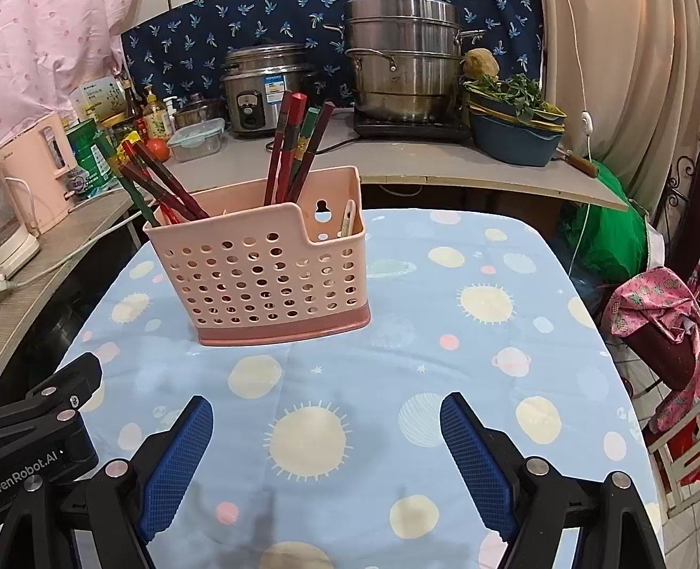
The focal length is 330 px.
how about the spot at pixel column 106, row 172, is it farther than 10 inches from the camera
(yes/no)
Yes.

Say which is nearer to the lens: the rice cooker at column 264, row 92 or the steel steamer pot at column 405, row 57.
steel steamer pot

From where this photo was taken, how far away is the spot at pixel column 260, row 108 in inches? Round it. Number only.
29

Quick check: how far is the steel steamer pot at column 405, row 57 from the spot at pixel column 205, row 379 in inches? Round it. Number only.
27

